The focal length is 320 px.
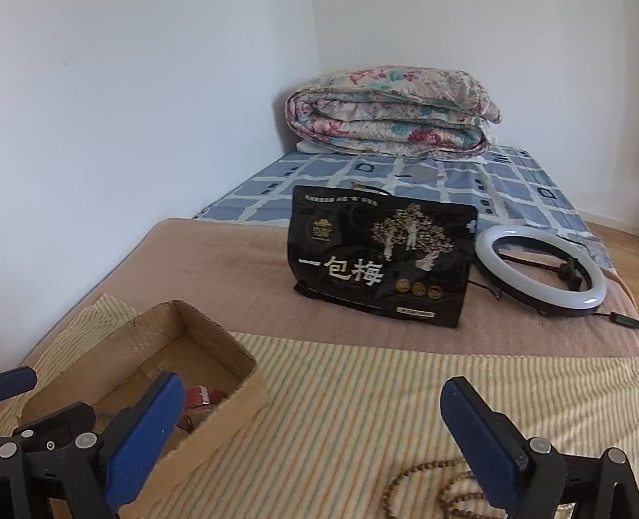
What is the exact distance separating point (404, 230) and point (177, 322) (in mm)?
299

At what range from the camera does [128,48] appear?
47.0cm

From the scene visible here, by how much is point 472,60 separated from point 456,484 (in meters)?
1.550

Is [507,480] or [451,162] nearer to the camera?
[507,480]

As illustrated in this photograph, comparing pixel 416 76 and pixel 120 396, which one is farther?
pixel 416 76

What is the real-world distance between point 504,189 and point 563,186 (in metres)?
0.870

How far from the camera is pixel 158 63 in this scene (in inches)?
22.00

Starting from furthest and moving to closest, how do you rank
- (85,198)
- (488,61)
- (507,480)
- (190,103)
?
(488,61), (190,103), (85,198), (507,480)

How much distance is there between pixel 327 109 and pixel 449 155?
1.475 ft

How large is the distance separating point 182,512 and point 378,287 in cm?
33.3

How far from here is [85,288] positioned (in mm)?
498

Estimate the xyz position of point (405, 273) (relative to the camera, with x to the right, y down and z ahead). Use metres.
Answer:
(0.103, 0.016, 0.373)

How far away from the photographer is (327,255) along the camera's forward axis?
0.409 meters

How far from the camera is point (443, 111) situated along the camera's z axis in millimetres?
923

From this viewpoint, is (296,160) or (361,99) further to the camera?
(296,160)

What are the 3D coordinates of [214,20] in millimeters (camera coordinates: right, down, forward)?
(-284, -682, 680)

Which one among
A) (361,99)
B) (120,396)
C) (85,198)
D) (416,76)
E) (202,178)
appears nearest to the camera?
(120,396)

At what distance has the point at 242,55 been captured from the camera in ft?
2.750

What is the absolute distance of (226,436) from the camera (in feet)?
0.848

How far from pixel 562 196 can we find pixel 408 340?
0.826m

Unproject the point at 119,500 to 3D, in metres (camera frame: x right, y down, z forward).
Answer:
(-0.050, 0.059, 0.050)

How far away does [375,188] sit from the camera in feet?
2.614

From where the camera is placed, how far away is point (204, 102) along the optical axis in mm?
742
